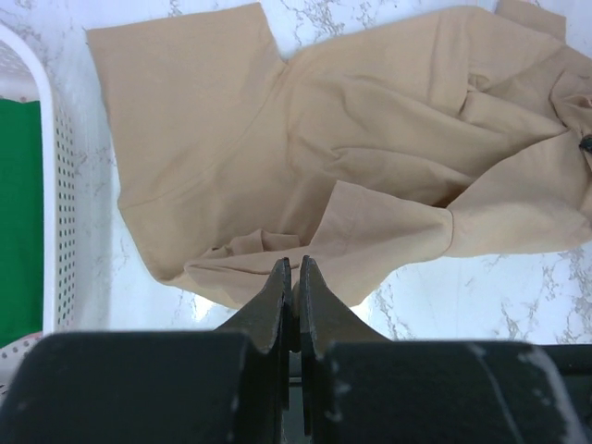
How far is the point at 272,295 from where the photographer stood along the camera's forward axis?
0.347 ft

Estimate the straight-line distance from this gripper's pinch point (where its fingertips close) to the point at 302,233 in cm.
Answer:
25.1

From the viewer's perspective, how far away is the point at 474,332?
430 millimetres

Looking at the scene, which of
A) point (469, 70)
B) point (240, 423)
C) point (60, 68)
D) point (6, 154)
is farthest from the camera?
point (469, 70)

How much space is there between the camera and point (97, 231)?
1.245ft

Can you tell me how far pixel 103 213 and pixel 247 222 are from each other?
0.497ft

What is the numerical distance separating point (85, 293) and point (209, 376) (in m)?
0.42

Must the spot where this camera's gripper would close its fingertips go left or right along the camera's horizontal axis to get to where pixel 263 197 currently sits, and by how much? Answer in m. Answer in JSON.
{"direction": "left", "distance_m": 0.040}

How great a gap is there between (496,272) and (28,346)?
50.6 centimetres

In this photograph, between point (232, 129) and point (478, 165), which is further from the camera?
point (478, 165)

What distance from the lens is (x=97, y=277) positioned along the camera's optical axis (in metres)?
0.38

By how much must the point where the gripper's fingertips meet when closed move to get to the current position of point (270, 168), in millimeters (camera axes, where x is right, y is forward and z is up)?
(-32, 247, 78)

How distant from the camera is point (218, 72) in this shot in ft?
1.27

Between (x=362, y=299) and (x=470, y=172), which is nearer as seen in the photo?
(x=362, y=299)

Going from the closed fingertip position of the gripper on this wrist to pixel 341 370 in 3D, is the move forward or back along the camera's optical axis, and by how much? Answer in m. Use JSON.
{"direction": "back", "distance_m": 0.114}

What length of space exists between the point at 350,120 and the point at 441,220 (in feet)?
0.49

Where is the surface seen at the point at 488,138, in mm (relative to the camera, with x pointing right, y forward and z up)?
(220, 421, 100)

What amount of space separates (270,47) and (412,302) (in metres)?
0.33

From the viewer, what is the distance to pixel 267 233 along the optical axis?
398 mm

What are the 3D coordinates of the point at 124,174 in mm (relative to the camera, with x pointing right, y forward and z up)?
(-186, 380, 52)

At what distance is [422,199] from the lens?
0.41m

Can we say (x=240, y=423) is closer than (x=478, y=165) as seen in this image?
Yes

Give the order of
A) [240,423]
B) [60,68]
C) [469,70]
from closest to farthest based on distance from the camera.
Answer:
[240,423]
[60,68]
[469,70]

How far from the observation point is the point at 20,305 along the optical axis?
0.32 meters

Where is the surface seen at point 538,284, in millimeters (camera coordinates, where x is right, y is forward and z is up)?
(289, 437, -74)

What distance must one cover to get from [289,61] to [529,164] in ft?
0.98

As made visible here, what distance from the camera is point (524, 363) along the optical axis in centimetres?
3.3
